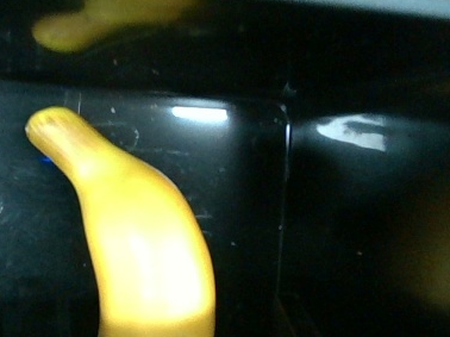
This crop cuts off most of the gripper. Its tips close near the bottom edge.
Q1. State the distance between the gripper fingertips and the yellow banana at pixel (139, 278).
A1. 1.5in

